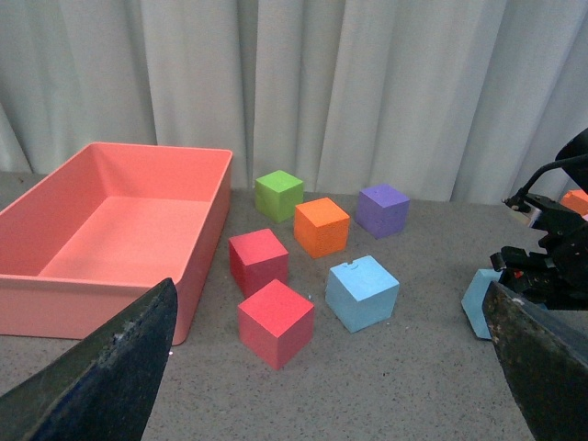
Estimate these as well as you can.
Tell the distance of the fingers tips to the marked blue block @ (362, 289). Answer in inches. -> Around 12.9 inches
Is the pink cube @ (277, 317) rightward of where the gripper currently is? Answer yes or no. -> No
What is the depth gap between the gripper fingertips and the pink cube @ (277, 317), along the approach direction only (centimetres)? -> Around 20.2 centimetres
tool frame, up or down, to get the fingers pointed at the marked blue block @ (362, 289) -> Down
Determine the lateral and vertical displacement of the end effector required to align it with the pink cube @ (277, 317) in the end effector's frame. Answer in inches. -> Left by 1.0 inches / down by 7.9 inches
